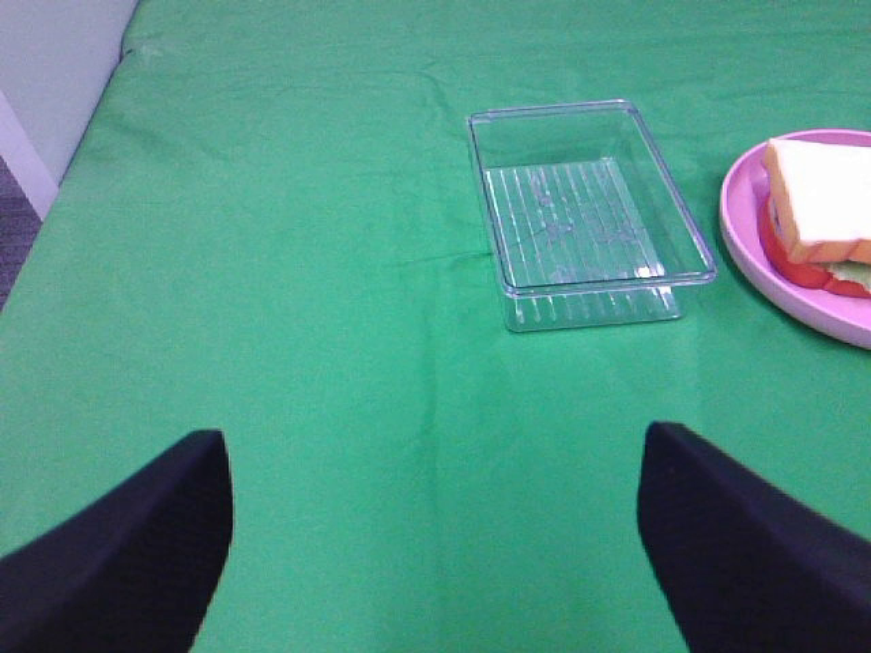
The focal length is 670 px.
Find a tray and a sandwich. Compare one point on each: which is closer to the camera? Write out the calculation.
Tray: pixel (587, 212), depth ≈ 52.2 cm
Sandwich: pixel (822, 204), depth ≈ 44.6 cm
Depths: 44.6 < 52.2
Closer: sandwich
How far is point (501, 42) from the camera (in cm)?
68.9
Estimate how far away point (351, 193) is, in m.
0.54
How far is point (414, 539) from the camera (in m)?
0.36
